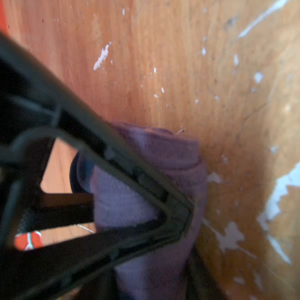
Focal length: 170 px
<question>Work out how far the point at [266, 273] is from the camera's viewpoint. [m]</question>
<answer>0.074 metres</answer>
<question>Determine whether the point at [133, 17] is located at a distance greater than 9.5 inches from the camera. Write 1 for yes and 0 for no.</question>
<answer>0</answer>
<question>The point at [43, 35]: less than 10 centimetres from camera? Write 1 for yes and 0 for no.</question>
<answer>0</answer>
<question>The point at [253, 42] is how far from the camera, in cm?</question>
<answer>6.3 centimetres</answer>
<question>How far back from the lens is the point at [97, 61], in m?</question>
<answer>0.142 metres</answer>
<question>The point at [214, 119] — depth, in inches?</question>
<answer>3.1 inches</answer>
